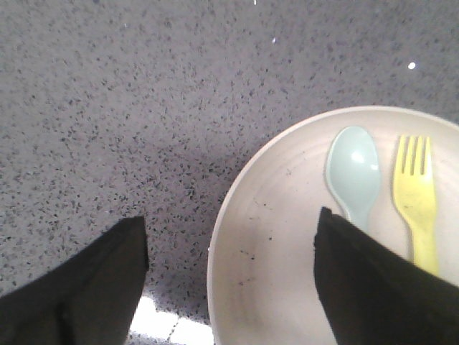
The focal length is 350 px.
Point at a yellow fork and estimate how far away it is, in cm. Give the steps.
Position in the image: (413, 190)
Endpoints: (397, 207), (435, 203)
Size in pixels = sqrt((435 - 397)^2 + (207 - 203)^2) = 38 px
Physical size ≈ 2.4 cm
Distance = focal length * physical size / size in pixels = 350 * 2.4 / 38 = 22.1 cm
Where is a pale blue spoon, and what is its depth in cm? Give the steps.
Position in the image: (353, 172)
Endpoints: (325, 179), (380, 179)
Size in pixels = 380 - 325 = 55 px
Physical size ≈ 3.4 cm
Distance = focal length * physical size / size in pixels = 350 * 3.4 / 55 = 21.6 cm
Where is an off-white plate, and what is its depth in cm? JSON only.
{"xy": [263, 301], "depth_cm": 21.0}
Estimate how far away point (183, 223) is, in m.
0.224
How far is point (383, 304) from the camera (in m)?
0.076
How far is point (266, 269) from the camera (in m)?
0.215
